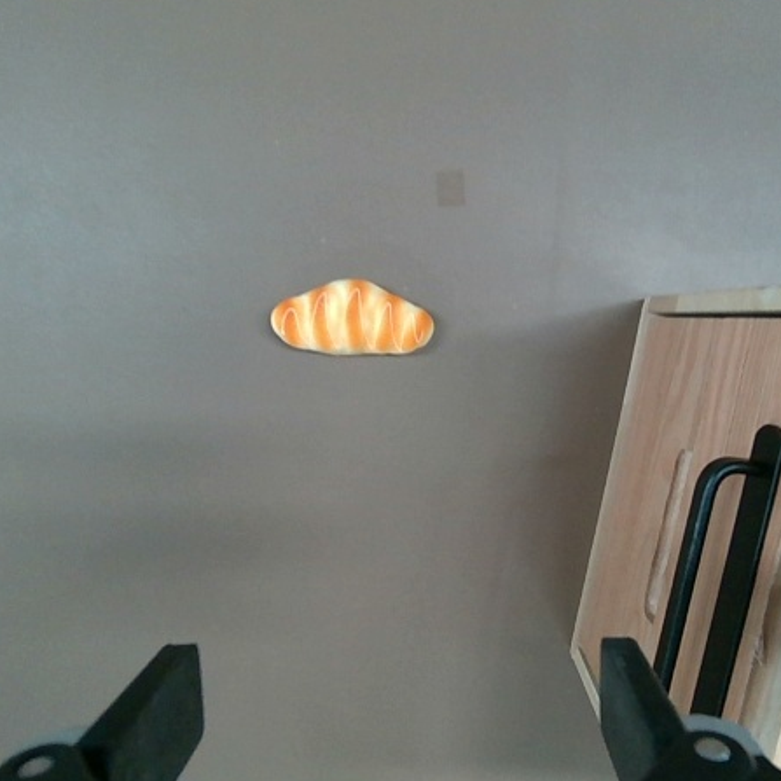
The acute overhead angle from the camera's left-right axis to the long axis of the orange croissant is 0 deg.
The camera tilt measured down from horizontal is 83 deg.
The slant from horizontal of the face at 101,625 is 0 deg.
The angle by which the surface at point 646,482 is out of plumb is 0 deg.
